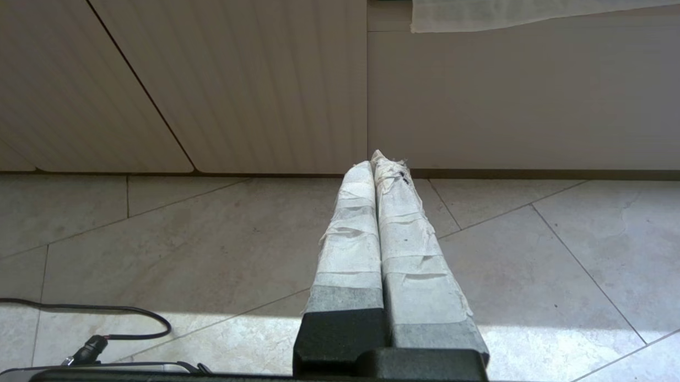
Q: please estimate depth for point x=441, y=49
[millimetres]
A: 589
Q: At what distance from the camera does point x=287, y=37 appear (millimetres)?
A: 569
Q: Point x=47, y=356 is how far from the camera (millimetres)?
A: 705
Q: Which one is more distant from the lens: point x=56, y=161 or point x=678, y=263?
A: point x=56, y=161
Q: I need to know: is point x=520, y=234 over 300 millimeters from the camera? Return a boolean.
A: true
